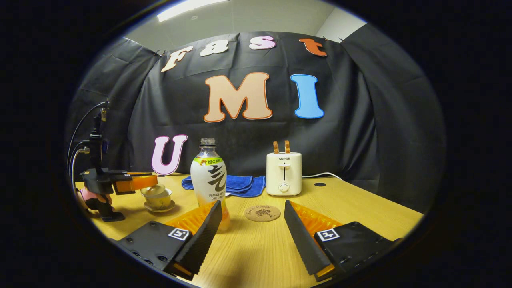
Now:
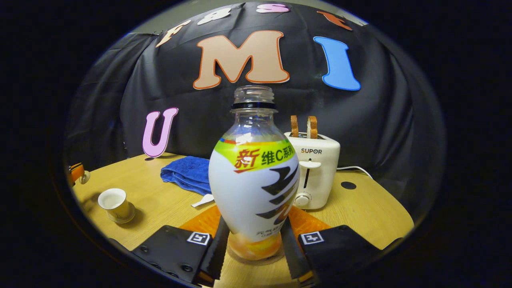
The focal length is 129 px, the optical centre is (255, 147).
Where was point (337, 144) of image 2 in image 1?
[299, 154]
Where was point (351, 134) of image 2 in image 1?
[317, 148]
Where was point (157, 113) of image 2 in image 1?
[166, 137]
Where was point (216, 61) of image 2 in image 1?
[221, 99]
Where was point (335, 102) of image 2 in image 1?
[304, 128]
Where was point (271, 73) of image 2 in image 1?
[260, 111]
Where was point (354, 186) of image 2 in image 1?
[324, 184]
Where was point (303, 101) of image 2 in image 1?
[282, 130]
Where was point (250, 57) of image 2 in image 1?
[245, 98]
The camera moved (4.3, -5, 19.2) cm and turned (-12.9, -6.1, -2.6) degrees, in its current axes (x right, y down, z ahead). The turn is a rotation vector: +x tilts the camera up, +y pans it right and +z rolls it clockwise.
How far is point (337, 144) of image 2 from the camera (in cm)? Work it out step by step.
Same point in image 1: (299, 154)
Lens distortion: too large to triangulate
Depth by eye ≈ 19.9 cm
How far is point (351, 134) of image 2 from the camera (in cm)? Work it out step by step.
Same point in image 1: (317, 148)
Lens distortion: too large to triangulate
Depth by eye ≈ 37.9 cm
